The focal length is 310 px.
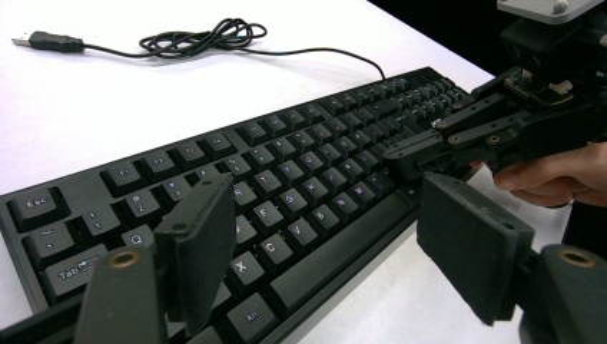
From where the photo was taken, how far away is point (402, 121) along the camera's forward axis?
0.927 feet

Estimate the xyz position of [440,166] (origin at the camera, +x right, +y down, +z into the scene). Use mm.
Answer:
(97, -4, 219)

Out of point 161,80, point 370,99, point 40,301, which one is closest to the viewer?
point 40,301

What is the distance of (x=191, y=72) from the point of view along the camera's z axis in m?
0.281

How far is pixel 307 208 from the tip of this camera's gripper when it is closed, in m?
0.075

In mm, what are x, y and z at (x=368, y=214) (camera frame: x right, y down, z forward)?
(41, 27, 197)

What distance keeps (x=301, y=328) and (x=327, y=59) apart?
0.307 metres

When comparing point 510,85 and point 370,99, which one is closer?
point 510,85

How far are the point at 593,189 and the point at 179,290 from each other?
275 mm

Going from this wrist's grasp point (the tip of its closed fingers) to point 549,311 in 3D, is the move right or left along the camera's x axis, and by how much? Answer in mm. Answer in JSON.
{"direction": "right", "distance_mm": 34}

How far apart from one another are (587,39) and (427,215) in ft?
0.516

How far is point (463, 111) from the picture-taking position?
221 mm

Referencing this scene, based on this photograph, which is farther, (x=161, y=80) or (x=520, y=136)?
(x=161, y=80)

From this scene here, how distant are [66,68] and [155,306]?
26.7cm

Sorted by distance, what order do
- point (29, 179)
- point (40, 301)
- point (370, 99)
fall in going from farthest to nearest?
point (370, 99) → point (29, 179) → point (40, 301)

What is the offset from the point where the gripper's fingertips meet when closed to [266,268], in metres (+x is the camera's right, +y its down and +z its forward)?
(-0.028, 0.042, 0.044)

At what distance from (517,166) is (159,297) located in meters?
0.227

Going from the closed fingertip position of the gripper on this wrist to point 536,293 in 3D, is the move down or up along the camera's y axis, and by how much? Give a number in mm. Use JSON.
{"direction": "down", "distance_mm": 17}

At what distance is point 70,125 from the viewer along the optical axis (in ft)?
0.667

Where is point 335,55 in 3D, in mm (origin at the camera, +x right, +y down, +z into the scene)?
(40, -146, 389)

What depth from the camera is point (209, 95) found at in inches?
10.45

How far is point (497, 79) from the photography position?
21.8 centimetres

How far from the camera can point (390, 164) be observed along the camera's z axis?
0.732 feet

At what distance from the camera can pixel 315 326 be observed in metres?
0.160

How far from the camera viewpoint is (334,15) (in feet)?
1.602

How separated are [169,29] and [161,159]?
0.696ft
